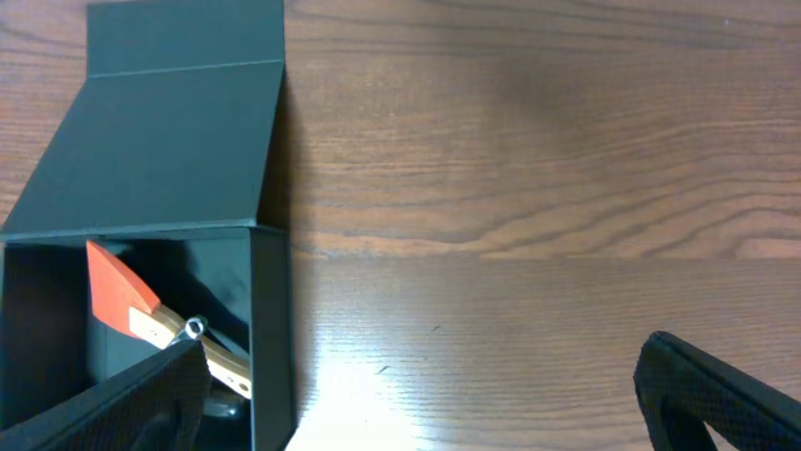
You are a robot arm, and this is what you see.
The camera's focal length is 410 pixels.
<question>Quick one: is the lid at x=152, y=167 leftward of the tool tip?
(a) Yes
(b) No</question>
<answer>a</answer>
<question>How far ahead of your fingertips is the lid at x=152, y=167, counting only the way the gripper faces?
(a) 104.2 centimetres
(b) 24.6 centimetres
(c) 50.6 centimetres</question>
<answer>b</answer>
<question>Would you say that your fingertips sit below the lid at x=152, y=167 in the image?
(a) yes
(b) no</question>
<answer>a</answer>
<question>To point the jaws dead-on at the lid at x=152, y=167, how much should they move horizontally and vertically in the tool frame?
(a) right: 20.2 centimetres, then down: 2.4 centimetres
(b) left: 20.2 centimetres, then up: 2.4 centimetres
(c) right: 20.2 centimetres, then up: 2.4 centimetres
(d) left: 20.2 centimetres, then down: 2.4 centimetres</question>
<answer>d</answer>
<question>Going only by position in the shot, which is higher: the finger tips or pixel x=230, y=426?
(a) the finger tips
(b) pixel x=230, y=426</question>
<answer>a</answer>
